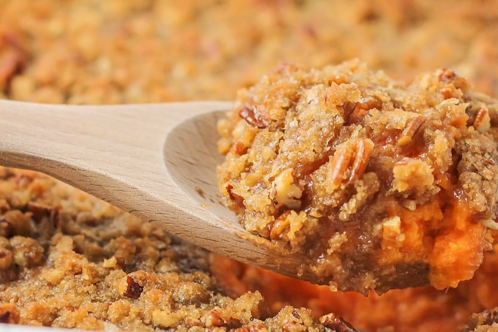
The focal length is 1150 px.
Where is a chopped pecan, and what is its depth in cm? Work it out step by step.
Location: (350, 160)
Edges: (332, 183), (368, 139)
Apparent size = √((368 - 332)² + (183 - 139)²) = 57 px
Real size ≈ 1.4 cm
Distance from the camera = focal length × real size / apparent size = 1150 × 1.4 / 57 = 28.2 cm
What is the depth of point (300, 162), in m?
0.295
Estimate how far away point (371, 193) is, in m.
0.290
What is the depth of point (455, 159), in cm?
30.2
